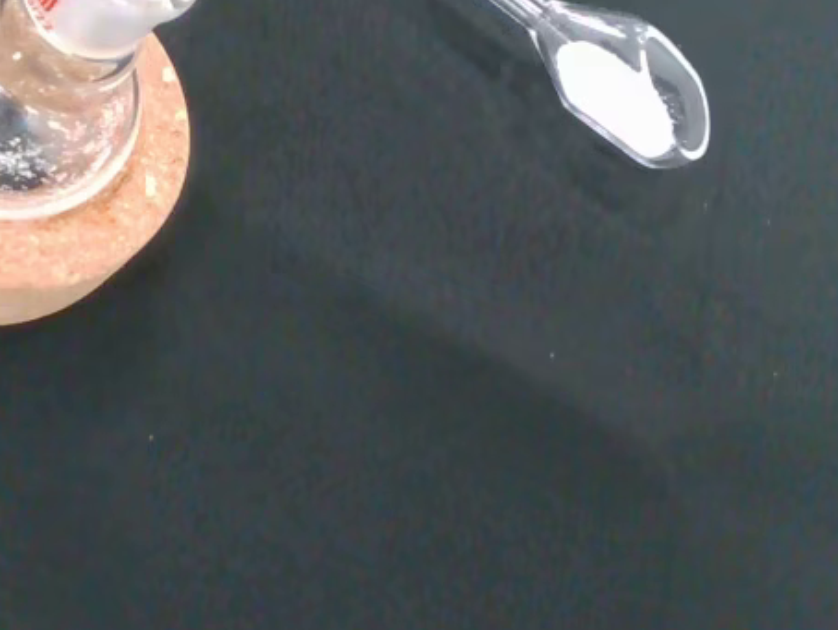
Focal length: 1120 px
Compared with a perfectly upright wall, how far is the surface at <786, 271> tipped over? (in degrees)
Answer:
90°
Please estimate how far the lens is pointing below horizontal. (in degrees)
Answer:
53°
